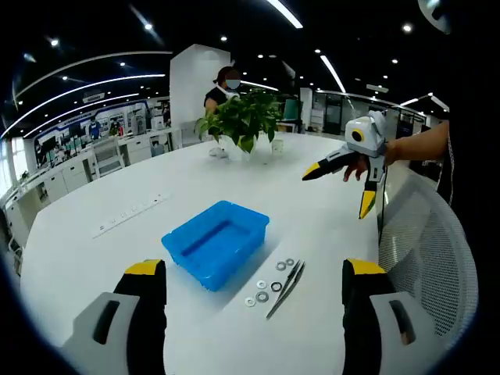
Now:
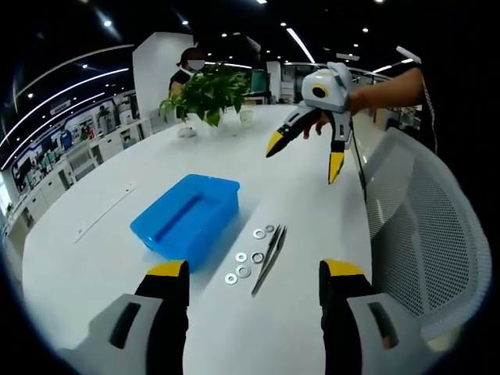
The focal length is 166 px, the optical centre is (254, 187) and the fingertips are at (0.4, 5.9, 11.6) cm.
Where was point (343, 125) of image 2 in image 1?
[377, 168]
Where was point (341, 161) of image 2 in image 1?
[372, 199]
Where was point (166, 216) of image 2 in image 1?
[195, 235]
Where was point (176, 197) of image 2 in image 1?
[207, 219]
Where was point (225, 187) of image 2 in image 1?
[255, 219]
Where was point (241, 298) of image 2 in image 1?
[257, 319]
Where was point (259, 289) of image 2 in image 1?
[274, 314]
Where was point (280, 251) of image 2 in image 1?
[296, 283]
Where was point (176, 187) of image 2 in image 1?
[208, 211]
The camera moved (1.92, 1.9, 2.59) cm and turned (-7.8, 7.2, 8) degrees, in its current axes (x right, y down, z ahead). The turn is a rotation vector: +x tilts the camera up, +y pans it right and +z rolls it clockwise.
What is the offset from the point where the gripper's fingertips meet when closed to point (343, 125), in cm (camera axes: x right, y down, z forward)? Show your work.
Same point in image 1: (377, 168)
Lens distortion: too large to triangulate
Depth ≈ 23.7 cm
Right of the camera ≈ 15.1 cm
Down from the camera ≈ -10.6 cm
Offset = (right, down, depth) - fingertips = (15.1, -10.6, 23.7) - (0.4, 5.9, 11.6) = (14.7, -16.5, 12.1) cm
Between the fingers? no
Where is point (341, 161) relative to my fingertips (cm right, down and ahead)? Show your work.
Same point in image 1: (372, 199)
Lens distortion: too large to triangulate
Depth ≈ 24.3 cm
Right of the camera ≈ 14.3 cm
Down from the camera ≈ -4.3 cm
Offset = (right, down, depth) - fingertips = (14.3, -4.3, 24.3) - (0.4, 5.9, 11.6) = (13.9, -10.2, 12.7) cm
Between the fingers? no
